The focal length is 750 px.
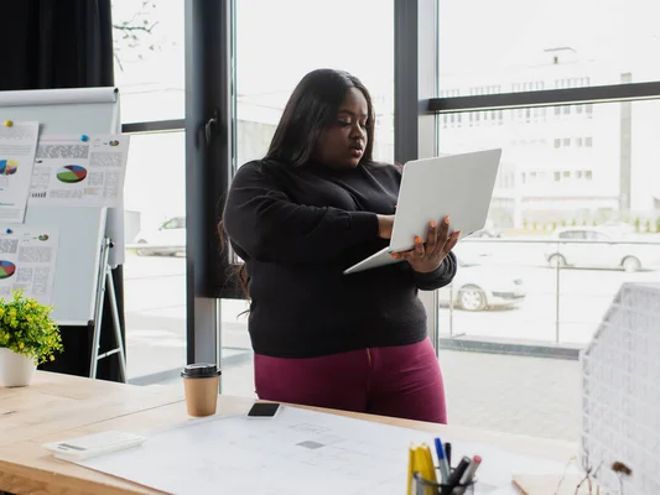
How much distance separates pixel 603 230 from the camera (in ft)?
8.33

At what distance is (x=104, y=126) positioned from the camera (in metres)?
3.04

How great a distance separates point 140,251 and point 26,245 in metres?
0.58

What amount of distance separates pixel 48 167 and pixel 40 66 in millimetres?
631

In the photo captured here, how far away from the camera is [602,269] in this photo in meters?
2.54

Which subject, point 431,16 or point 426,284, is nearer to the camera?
point 426,284

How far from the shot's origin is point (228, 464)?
1151mm

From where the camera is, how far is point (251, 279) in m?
1.81

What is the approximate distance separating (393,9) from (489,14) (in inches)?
14.4

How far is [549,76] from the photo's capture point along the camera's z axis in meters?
2.60

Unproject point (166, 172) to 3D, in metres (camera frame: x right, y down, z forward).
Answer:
(-0.75, -0.34, 3.41)

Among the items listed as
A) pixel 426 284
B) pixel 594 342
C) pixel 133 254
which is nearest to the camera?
pixel 594 342

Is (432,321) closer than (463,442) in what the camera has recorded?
No

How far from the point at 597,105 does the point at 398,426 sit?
1608 mm

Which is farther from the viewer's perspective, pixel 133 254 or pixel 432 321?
pixel 133 254

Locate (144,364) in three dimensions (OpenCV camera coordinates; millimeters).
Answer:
(-882, 556, 3552)

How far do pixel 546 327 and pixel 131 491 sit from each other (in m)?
1.93

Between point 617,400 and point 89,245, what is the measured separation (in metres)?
2.46

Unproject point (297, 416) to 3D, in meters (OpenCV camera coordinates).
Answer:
(-0.06, 0.33, 1.44)

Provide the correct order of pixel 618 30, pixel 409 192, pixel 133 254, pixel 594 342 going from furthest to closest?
pixel 133 254
pixel 618 30
pixel 409 192
pixel 594 342

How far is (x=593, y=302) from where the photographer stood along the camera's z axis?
2.59 metres

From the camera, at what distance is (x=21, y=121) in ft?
10.3

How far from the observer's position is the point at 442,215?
164 cm
